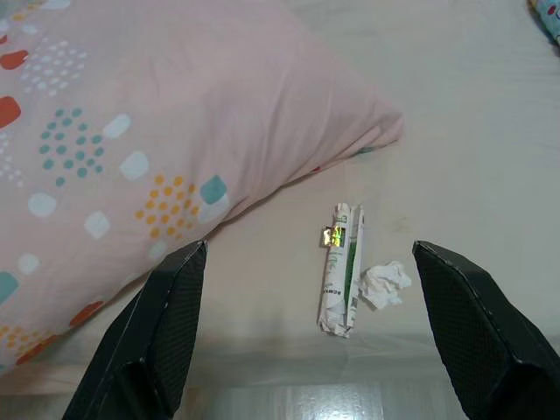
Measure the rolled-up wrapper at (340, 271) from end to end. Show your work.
Physical size ≈ 13.6 cm
Edge pixels: (337, 335), (344, 203)
Apparent size = √((344 − 337)² + (335 − 203)²) = 132 px
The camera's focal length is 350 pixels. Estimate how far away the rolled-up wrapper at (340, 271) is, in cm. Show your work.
Distance = focal length × physical size / apparent size = 350 × 13.6 / 132 = 36.1 cm
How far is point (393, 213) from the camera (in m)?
0.37
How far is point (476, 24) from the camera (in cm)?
52.7
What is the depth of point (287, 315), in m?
0.33
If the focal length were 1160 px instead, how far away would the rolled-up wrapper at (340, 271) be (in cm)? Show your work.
Distance = focal length × physical size / apparent size = 1160 × 13.6 / 132 = 119.5 cm
